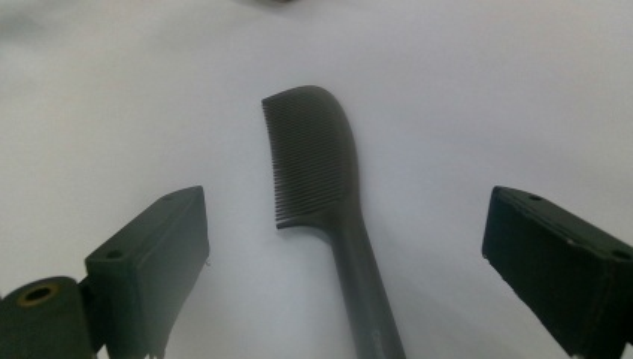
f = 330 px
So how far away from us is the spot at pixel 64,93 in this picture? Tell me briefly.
Roughly 11.2 in.

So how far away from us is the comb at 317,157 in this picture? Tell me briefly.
Roughly 7.6 in.

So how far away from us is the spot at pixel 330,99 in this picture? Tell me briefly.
Roughly 8.6 in.

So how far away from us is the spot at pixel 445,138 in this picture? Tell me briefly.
Roughly 7.5 in.

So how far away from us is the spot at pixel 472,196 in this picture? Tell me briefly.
Roughly 6.7 in.

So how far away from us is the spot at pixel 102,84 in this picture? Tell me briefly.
Roughly 11.1 in.

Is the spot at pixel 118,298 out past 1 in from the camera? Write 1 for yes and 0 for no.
1

